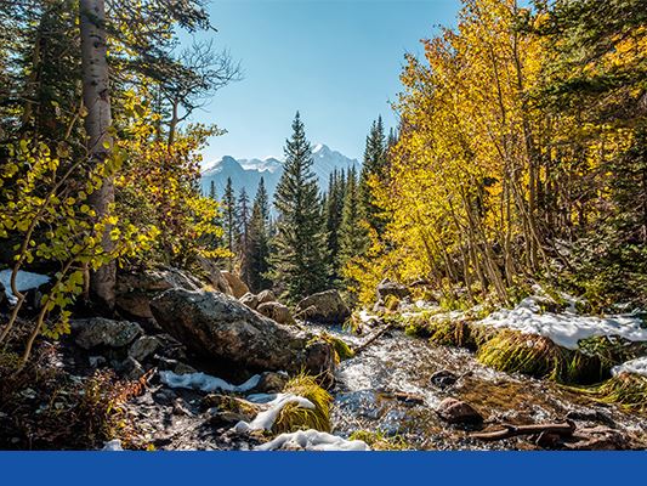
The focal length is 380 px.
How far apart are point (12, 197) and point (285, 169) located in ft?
88.4

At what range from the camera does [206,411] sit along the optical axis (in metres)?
4.22

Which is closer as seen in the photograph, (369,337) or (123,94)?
(123,94)

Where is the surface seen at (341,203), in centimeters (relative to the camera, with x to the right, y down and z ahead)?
(221, -478, 4588)

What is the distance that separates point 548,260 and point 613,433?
20.8 feet

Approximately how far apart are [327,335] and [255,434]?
16.8 feet

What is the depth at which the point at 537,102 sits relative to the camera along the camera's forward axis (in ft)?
18.5

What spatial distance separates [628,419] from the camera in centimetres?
493

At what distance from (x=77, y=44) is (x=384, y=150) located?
29.5 m

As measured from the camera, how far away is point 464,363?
7.76 meters

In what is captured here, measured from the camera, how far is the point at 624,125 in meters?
5.31

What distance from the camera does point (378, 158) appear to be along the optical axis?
1288 inches

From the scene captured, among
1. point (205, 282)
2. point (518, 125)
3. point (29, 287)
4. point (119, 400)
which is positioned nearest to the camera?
point (119, 400)

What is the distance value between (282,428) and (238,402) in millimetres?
632

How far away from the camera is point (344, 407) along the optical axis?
5.43 m

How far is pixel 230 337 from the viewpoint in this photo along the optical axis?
5.50 metres

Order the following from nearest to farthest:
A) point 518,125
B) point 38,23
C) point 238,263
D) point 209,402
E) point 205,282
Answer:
point 209,402 → point 38,23 → point 518,125 → point 205,282 → point 238,263

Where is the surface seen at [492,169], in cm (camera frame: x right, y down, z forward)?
(419, -182, 940)

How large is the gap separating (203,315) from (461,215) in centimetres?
874

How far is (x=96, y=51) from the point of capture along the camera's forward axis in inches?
214

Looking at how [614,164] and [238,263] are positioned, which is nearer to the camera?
[614,164]

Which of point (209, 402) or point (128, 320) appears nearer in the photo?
point (209, 402)

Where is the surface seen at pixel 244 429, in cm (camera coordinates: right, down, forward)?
(-78, 185, 377)
